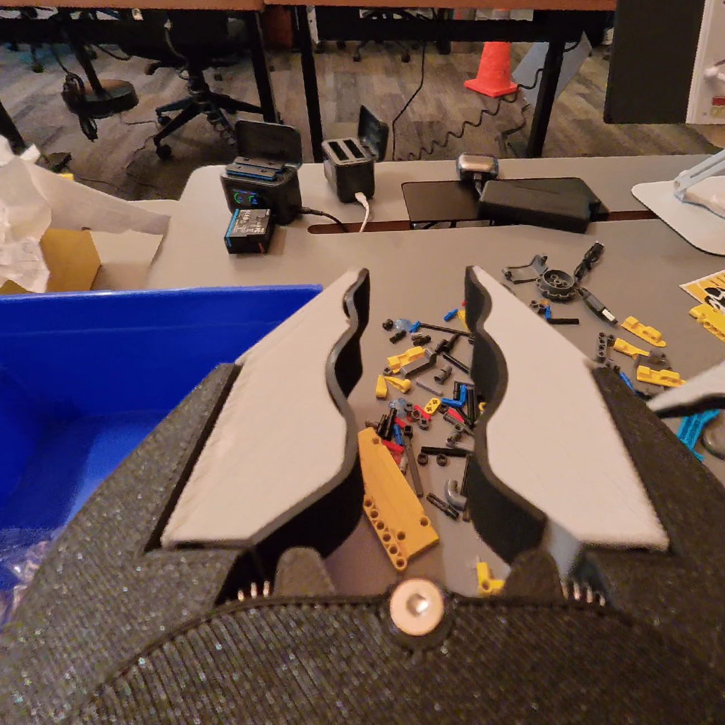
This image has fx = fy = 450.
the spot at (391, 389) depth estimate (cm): 35.7
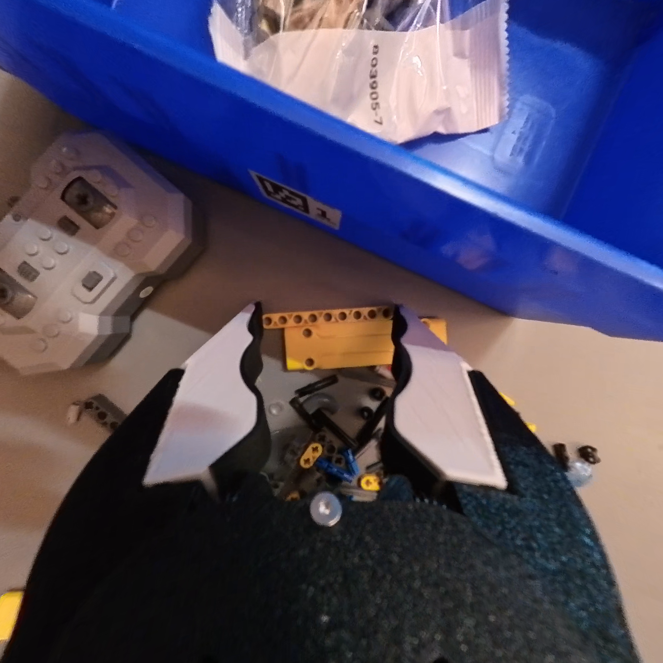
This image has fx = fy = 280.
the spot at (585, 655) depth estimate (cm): 3.7
